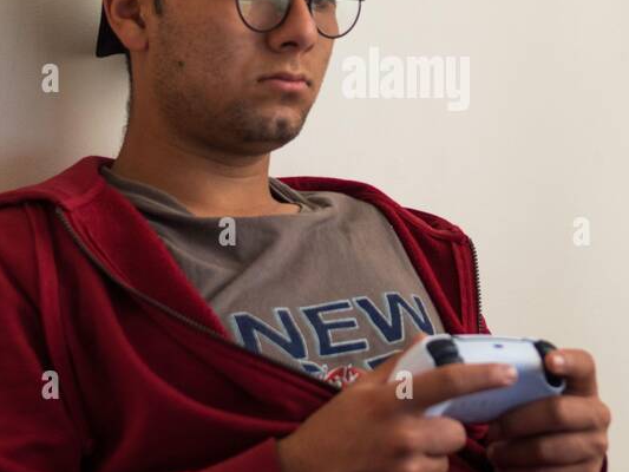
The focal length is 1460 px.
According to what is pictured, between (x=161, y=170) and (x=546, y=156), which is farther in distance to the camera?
(x=546, y=156)

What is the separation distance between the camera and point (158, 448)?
4.43 ft

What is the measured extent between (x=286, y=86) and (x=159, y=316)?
0.31 meters

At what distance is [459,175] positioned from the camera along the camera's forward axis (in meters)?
2.00

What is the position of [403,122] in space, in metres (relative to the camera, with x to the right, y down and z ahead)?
(0.12, -0.15, 1.96)

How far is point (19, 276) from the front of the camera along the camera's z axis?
4.51ft

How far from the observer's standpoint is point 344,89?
192 centimetres

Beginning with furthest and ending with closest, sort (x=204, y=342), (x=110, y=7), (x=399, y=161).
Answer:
(x=399, y=161)
(x=110, y=7)
(x=204, y=342)

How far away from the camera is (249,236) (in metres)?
1.52

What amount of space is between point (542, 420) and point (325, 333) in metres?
0.31

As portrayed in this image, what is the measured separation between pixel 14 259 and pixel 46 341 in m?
0.09

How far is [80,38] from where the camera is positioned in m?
1.74

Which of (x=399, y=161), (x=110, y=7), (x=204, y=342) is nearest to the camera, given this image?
(x=204, y=342)

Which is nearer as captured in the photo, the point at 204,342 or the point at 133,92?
the point at 204,342

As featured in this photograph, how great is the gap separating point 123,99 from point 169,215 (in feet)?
1.00

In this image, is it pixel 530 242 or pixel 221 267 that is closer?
pixel 221 267

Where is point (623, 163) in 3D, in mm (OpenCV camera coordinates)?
(458, -107, 2133)

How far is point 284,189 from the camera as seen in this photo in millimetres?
1681

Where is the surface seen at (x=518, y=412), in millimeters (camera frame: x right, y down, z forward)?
(172, 149, 1232)

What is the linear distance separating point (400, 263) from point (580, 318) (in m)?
0.52

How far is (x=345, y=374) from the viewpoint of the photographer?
1.44 metres

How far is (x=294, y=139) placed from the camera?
176cm

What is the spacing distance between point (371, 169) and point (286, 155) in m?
0.14
